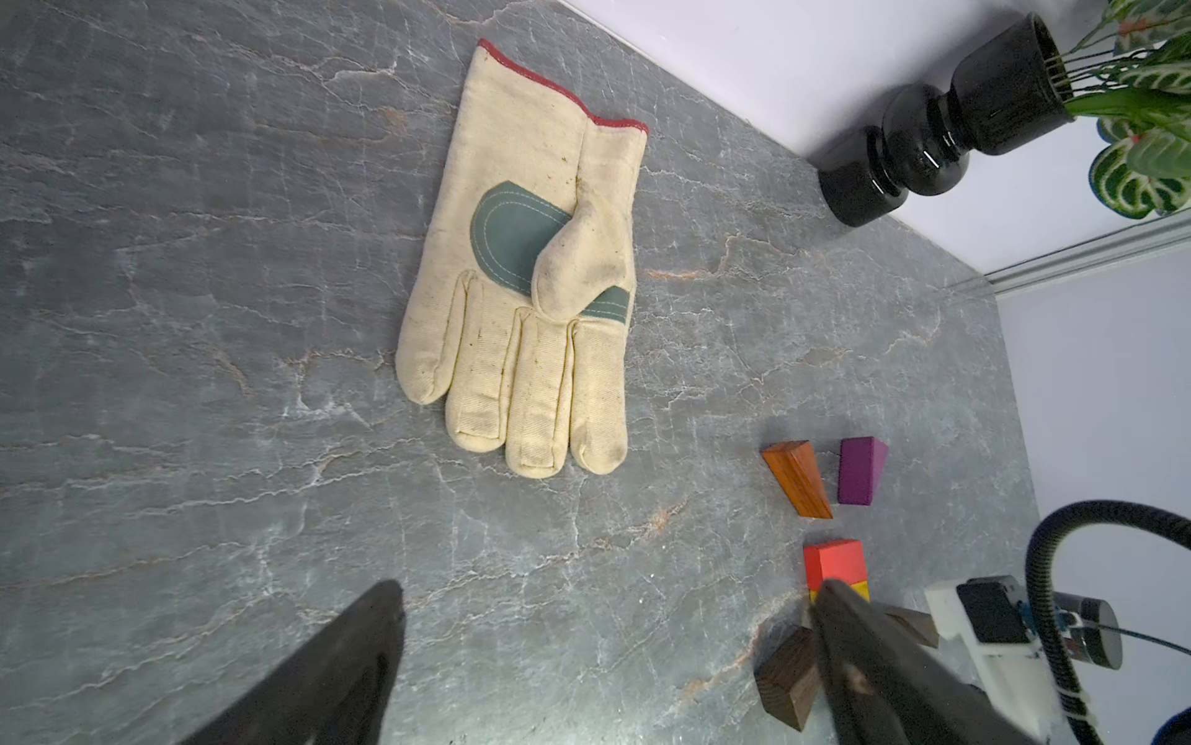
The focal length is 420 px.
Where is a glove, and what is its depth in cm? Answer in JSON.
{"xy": [515, 327], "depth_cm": 24.5}
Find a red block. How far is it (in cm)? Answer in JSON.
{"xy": [833, 560], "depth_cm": 33.8}
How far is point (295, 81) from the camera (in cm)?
22.4
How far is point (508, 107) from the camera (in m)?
0.274
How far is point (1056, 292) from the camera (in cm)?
64.8
